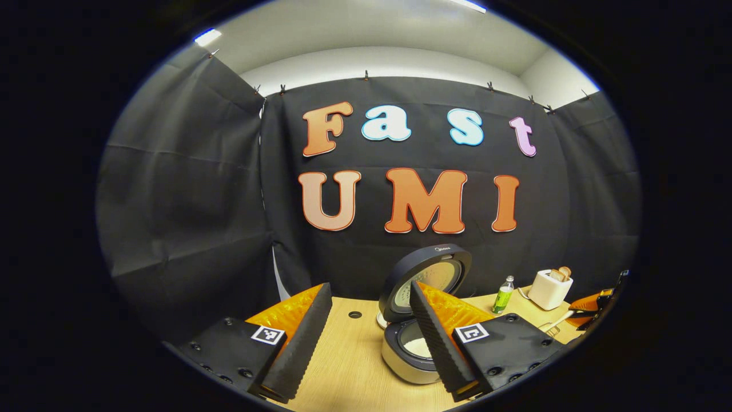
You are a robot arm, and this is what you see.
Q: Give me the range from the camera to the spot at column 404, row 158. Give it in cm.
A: Looks like 79.0 cm.
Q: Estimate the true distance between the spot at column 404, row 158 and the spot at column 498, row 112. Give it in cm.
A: Somewhere around 69.6 cm.
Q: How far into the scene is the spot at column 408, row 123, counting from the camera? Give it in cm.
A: 78.5 cm.
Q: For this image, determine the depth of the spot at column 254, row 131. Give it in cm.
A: The depth is 85.5 cm.
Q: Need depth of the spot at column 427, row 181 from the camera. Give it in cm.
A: It's roughly 77.0 cm from the lens.
